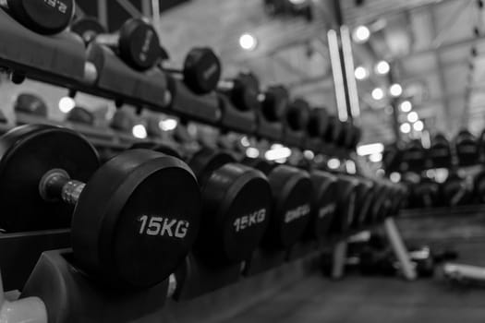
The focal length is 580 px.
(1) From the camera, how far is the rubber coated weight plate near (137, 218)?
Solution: 651 mm.
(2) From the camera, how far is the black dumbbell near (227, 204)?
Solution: 815 mm.
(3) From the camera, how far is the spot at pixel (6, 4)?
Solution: 876 mm.
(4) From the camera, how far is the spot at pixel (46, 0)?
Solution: 890 mm.
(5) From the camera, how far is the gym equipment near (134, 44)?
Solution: 1154 mm.
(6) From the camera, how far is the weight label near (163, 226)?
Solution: 680 mm.
